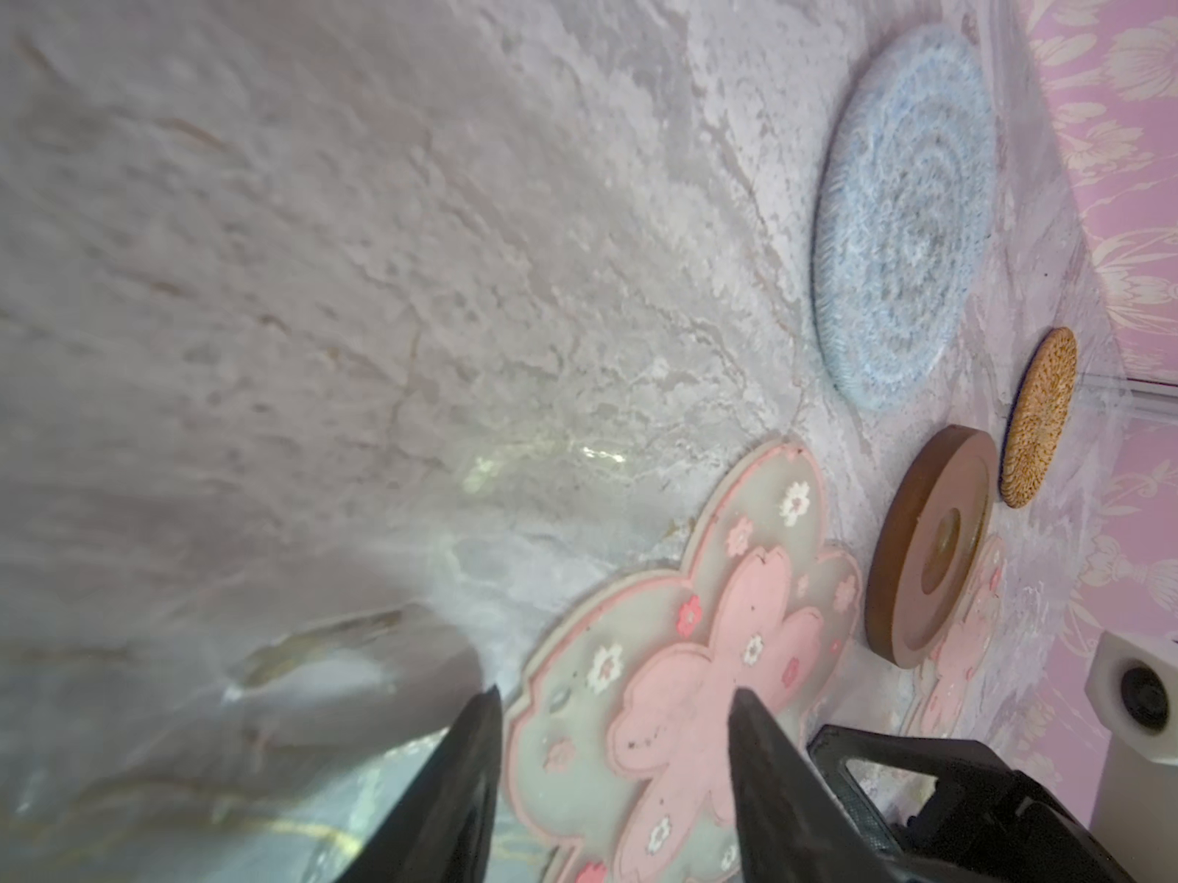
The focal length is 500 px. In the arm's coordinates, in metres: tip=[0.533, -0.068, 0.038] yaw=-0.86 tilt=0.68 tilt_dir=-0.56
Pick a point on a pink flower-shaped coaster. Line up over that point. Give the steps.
Pink flower-shaped coaster: pixel (618, 715)
Going straight down, the gripper lands at: (556, 660)
Offset right in the image: about 0.017 m
Offset up in the image: about -0.024 m
Image right, in the arm's axes = (cos(yaw), sin(yaw)) = (cos(-0.86), sin(-0.86)) = (0.652, -0.758)
Image up, in the arm's axes = (-sin(yaw), cos(yaw)) = (0.758, 0.652)
Move = offset right * image right + offset up * image up = 0.017 * (0.652, -0.758) + (-0.024) * (0.758, 0.652) = (-0.007, -0.029) m
Target = tip + move = (0.533, -0.068) + (-0.007, -0.029) = (0.526, -0.097) m
Distance to move = sqrt((-0.007)^2 + (-0.029)^2) = 0.030 m
Lined up before the move (within 0.02 m)? 0.030 >= 0.02, so no
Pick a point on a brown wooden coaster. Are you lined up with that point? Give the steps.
Brown wooden coaster: pixel (938, 516)
Going straight down, the gripper lands at: (556, 660)
Offset right in the image: about 0.188 m
Offset up in the image: about -0.018 m (measured in the arm's xy plane; from this camera angle, the point appears above the landing spot)
Image right, in the arm's axes = (cos(yaw), sin(yaw)) = (cos(-0.86), sin(-0.86)) = (0.652, -0.758)
Image up, in the arm's axes = (-sin(yaw), cos(yaw)) = (0.758, 0.652)
Move = offset right * image right + offset up * image up = 0.188 * (0.652, -0.758) + (-0.018) * (0.758, 0.652) = (0.109, -0.154) m
Target = tip + move = (0.533, -0.068) + (0.109, -0.154) = (0.642, -0.222) m
Distance to move = sqrt(0.109^2 + (-0.154)^2) = 0.189 m
Lined up (within 0.02 m)? 0.189 >= 0.02, so no
